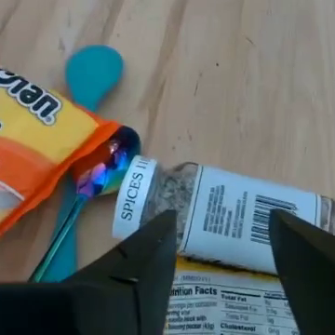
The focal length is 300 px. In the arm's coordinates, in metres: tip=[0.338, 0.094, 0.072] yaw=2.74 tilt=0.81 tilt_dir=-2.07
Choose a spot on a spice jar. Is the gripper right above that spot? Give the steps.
Spice jar: pixel (220, 216)
Where the gripper would land: (210, 236)
Gap right in the image ≈ 0.005 m
Gap up in the image ≈ 0.010 m
Image right, in the arm's axes = (cos(yaw), sin(yaw)) = (cos(2.74), sin(2.74)) = (-0.920, 0.391)
Image up, in the arm's axes = (-sin(yaw), cos(yaw)) = (-0.391, -0.920)
Move = gap right × image right + gap up × image up = 0.005 × (-0.920, 0.391) + 0.010 × (-0.391, -0.920) = (-0.009, -0.007) m
Target = tip + move = (0.338, 0.094) + (-0.009, -0.007) = (0.329, 0.087) m
Distance to move = √((-0.009)² + (-0.007)²) = 0.011 m
Lined up (within 0.02 m)? 0.011 < 0.02, so yes
